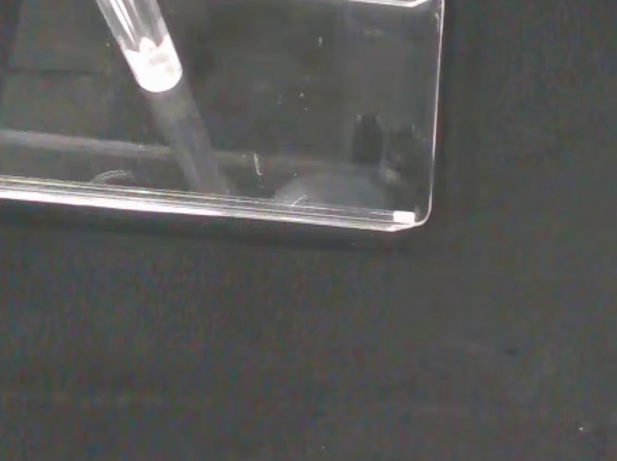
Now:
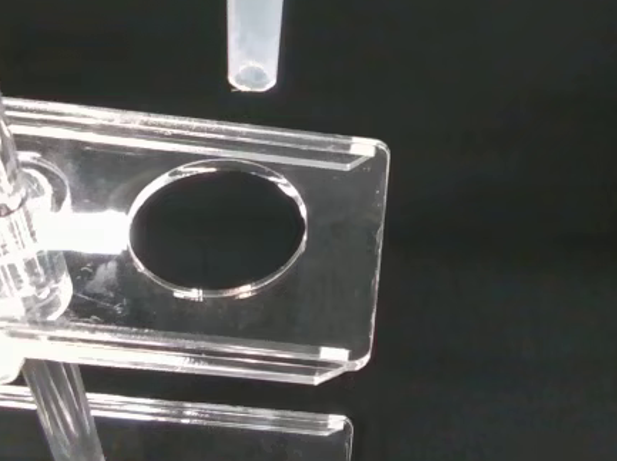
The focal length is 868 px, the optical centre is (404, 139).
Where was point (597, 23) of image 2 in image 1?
out of view
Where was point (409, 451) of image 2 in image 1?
[508, 24]
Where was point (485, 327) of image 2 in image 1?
out of view
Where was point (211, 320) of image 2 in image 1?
out of view
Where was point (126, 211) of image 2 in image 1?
out of view
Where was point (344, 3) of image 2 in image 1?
out of view
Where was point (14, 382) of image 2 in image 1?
out of view
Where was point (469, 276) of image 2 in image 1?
out of view
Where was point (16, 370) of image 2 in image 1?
out of view
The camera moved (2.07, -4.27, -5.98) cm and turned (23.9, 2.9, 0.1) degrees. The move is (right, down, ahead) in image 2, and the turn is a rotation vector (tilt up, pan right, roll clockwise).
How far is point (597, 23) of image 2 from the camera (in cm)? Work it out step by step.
Match in image 1: out of view, so can't triangulate
Depth by eye ≈ 64.0 cm
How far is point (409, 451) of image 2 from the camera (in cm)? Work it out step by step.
Match in image 1: (508, 24)
Lens distortion: small
With the camera's turn undone = (508, 24) rotated by (-23.9, -2.9, -0.1) degrees = (466, 393)
Parallax in y = 393 − 451 = -58 px
Pixels from centre = 393 − 139 = 254 px
Depth = (focal length × move down − pixels from centre × move ahead) / parallax = (868 × (-4.27) − 254 × (-5.98)) / (-58) = (-3706.36 − (-1518.92)) / (-58) = -2187.44 / (-58) = 37.7 cm
